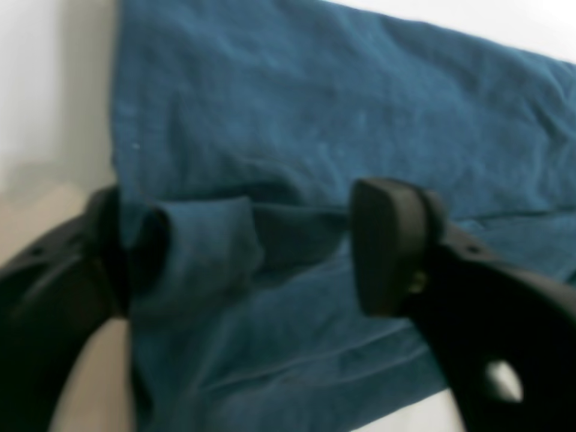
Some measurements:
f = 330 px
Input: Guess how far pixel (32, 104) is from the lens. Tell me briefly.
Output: Somewhere near 3.8in.
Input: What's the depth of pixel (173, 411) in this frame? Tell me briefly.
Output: I'd estimate 4.0in.
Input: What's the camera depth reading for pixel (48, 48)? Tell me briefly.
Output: 3.8in, roughly.
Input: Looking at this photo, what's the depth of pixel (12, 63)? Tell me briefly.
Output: Estimated at 3.7in.
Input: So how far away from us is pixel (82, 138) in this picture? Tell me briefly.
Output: Around 4.0in.
